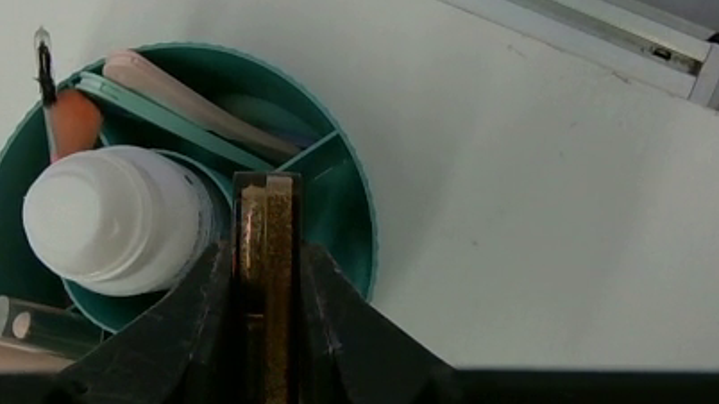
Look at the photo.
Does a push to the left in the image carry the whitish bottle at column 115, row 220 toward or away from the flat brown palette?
Away from
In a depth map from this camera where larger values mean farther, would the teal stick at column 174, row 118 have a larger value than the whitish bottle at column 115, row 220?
Yes
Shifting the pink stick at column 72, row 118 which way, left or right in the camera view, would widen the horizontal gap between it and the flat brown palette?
Left
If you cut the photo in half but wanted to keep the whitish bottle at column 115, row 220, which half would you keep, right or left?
Left
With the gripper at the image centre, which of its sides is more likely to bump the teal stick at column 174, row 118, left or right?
Left
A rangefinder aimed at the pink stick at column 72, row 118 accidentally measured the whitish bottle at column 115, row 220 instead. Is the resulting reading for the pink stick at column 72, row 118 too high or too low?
Too low
